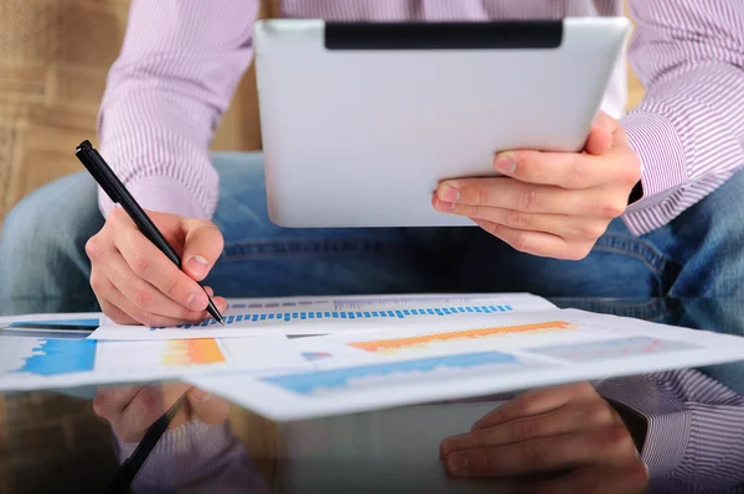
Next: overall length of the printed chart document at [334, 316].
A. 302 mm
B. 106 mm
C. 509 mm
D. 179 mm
A. 302 mm

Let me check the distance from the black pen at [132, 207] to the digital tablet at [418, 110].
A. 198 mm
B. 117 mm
A. 198 mm

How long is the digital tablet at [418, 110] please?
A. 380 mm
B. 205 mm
B. 205 mm

